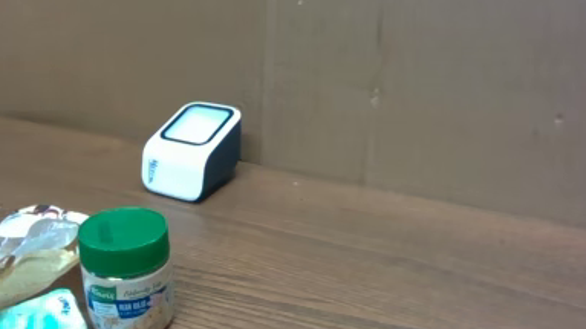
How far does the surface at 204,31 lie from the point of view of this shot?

Maybe 69 cm.

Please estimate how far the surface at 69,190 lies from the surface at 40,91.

approx 36 cm

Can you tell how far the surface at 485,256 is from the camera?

It's roughly 51 cm from the lens.

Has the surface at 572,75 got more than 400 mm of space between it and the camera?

yes

